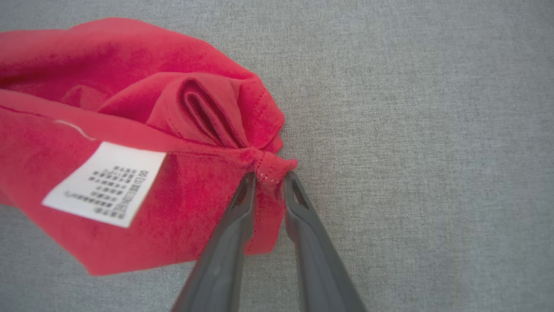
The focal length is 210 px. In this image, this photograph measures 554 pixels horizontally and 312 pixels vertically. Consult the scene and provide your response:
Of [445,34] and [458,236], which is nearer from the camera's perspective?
[458,236]

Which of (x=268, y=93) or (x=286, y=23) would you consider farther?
(x=286, y=23)

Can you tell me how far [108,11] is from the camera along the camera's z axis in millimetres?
160

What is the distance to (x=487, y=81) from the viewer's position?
0.121 metres

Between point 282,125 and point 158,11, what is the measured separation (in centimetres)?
13.4

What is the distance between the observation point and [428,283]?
0.107 metres

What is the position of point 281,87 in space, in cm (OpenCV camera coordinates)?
(0.3, -5.2, 13.0)

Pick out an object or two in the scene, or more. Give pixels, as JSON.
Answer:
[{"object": "white care label", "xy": [103, 184]}]

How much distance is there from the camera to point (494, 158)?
0.113 meters

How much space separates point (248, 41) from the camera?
0.139m

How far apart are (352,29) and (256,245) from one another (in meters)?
0.146

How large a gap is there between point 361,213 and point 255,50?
0.120 m

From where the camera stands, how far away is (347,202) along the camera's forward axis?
4.56 inches

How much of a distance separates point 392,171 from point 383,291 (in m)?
0.063

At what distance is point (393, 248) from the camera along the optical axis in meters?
0.110

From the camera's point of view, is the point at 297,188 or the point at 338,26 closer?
the point at 297,188

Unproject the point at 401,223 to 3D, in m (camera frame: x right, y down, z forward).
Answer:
(0.066, 0.028, 0.112)

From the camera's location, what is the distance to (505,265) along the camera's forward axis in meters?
0.104
